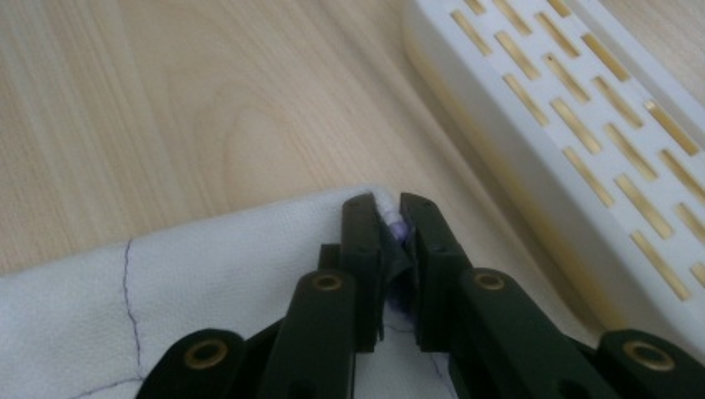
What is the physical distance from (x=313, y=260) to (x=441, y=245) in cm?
3.3

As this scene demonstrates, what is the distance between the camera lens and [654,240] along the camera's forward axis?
4.13 inches

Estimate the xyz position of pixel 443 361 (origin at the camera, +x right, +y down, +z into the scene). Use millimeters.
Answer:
(22, 38, 85)

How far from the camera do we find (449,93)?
123 mm

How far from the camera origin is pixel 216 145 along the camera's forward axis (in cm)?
12.7

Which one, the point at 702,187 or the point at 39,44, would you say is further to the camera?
the point at 39,44

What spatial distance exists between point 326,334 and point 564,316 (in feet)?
0.294

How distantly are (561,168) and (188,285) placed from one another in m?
0.102

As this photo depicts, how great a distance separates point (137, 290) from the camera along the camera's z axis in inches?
3.37

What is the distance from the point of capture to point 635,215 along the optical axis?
107 mm

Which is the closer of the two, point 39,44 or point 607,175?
point 607,175

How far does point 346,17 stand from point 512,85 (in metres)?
0.070

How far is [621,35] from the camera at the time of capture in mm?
125

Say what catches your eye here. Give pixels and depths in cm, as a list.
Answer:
- white rack (566,125): 11.7 cm

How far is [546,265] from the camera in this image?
0.115 m

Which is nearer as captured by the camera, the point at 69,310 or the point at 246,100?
the point at 69,310

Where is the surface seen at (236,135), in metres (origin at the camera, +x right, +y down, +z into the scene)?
(-0.041, -0.023, 0.128)

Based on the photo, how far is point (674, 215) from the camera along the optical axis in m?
0.108
